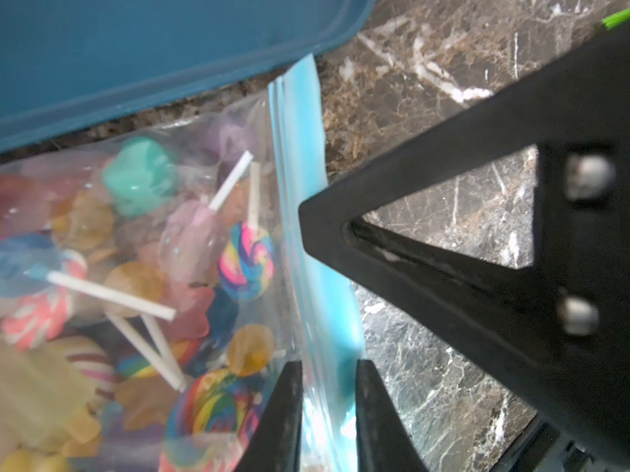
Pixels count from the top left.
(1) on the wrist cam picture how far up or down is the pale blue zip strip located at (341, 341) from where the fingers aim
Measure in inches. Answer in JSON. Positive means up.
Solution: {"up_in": 0.5}
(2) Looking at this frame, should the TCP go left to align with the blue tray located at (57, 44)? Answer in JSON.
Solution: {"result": true}
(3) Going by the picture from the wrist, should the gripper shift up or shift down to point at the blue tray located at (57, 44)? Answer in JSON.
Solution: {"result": "up"}
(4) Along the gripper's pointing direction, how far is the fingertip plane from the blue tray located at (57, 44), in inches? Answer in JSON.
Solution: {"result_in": 1.3}
